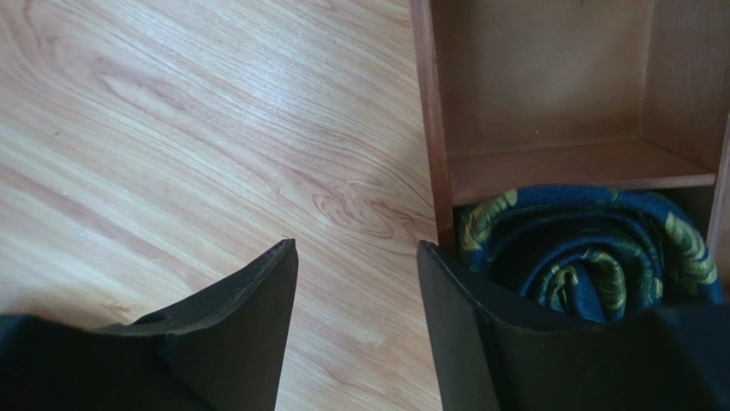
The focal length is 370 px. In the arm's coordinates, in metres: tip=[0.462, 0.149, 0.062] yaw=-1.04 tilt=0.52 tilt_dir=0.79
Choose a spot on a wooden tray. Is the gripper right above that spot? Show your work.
Wooden tray: at (577, 86)
Going straight down, the gripper lands at: (373, 204)
Gap right in the picture ~ 0.086 m
Gap up in the picture ~ 0.060 m
Picture right, in the arm's axes = (cos(yaw), sin(yaw)) = (cos(-1.04), sin(-1.04)) = (0.506, -0.862)
Picture up, in the arm's axes = (-sin(yaw), cos(yaw)) = (0.862, 0.506)
Move = gap right * picture right + gap up * picture up = 0.086 * (0.506, -0.862) + 0.060 * (0.862, 0.506) = (0.095, -0.044) m
New position = tip + move = (0.462, 0.149) + (0.095, -0.044) = (0.557, 0.105) m
Distance to move = sqrt(0.095**2 + (-0.044)**2) = 0.105 m
Lined up (within 0.02 m)? 0.105 >= 0.02, so no
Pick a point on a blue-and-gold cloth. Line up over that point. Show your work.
Blue-and-gold cloth: at (594, 250)
Going straight down, the gripper lands at: (373, 204)
Gap right in the picture ~ 0.081 m
Gap up in the picture ~ 0.012 m (measured parallel to the ground, though from here the point appears below the landing spot)
Picture right, in the arm's axes = (cos(yaw), sin(yaw)) = (cos(-1.04), sin(-1.04)) = (0.506, -0.862)
Picture up, in the arm's axes = (-sin(yaw), cos(yaw)) = (0.862, 0.506)
Move = gap right * picture right + gap up * picture up = 0.081 * (0.506, -0.862) + 0.012 * (0.862, 0.506) = (0.051, -0.064) m
New position = tip + move = (0.462, 0.149) + (0.051, -0.064) = (0.513, 0.085) m
Distance to move = sqrt(0.051**2 + (-0.064)**2) = 0.082 m
Lined up before moving (within 0.02 m)? 0.082 >= 0.02, so no
